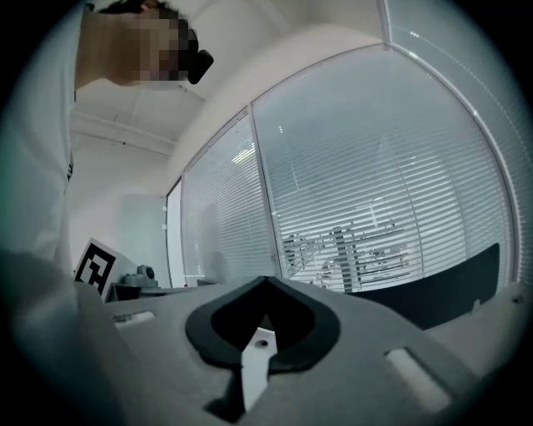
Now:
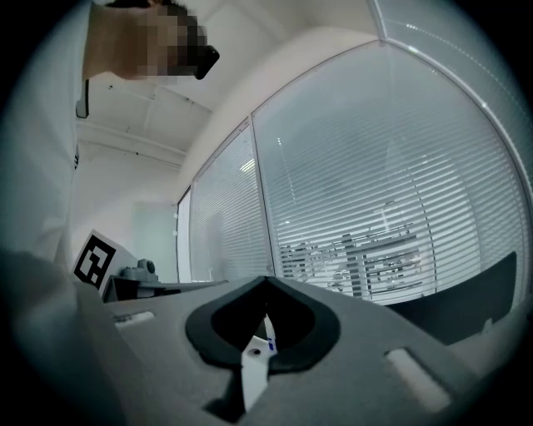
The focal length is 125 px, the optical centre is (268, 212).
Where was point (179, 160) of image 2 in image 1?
[168, 150]
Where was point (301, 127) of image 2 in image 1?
[305, 120]
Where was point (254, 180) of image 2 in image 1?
[255, 171]
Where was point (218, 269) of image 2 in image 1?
[212, 263]
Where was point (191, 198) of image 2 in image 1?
[182, 190]
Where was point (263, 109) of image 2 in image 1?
[264, 99]
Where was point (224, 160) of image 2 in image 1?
[220, 150]
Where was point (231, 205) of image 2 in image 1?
[230, 196]
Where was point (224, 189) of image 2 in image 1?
[221, 179]
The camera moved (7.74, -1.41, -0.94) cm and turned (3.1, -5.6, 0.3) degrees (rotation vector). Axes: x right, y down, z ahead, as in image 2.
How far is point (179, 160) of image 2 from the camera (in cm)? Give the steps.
In image 1: (168, 150)
Lens distortion: too large to triangulate
Depth ≈ 223.5 cm
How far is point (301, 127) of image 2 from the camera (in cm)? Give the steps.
In image 1: (305, 120)
Lens distortion: too large to triangulate
Depth ≈ 57.3 cm
